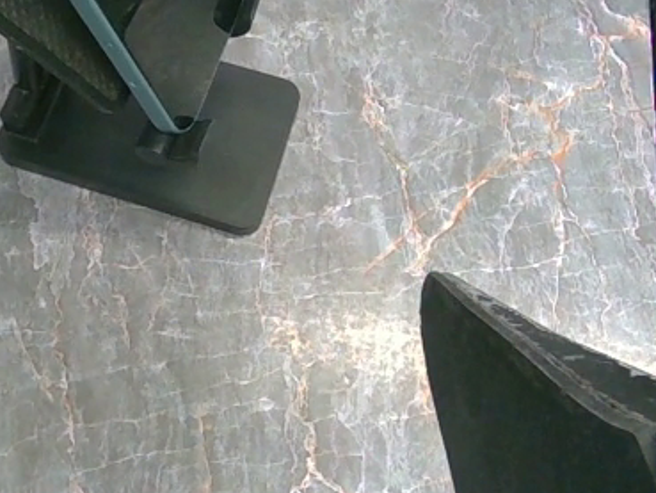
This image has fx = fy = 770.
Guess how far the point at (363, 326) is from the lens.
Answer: About 30.5 cm
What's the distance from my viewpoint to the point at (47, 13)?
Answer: About 20.8 cm
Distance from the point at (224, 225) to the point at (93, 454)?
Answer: About 10.0 cm
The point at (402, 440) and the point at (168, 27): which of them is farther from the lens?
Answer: The point at (402, 440)
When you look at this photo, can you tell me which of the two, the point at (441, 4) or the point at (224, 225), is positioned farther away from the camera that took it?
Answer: The point at (441, 4)
